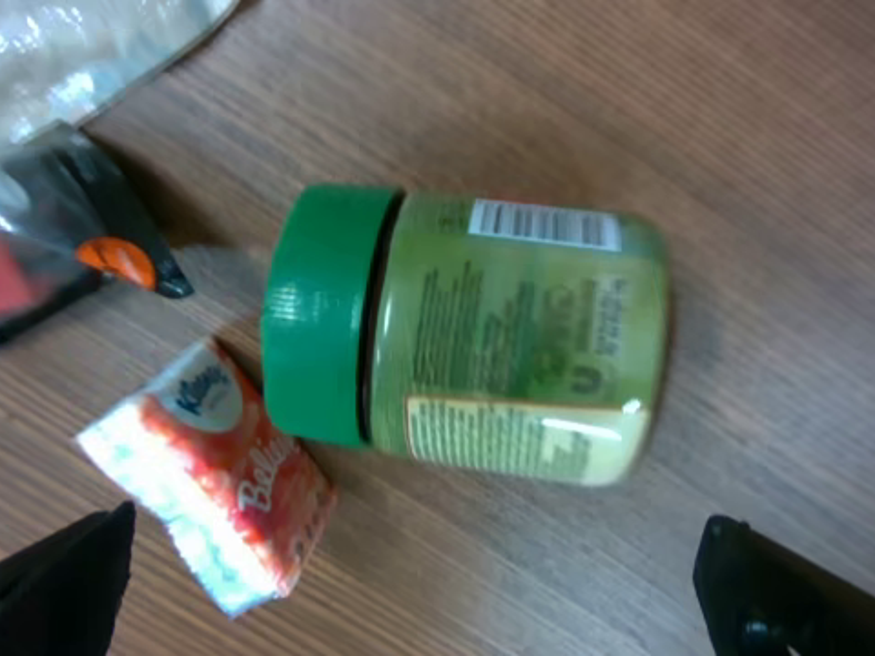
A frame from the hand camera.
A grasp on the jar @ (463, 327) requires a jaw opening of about 6 cm.
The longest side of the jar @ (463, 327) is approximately 8 cm.
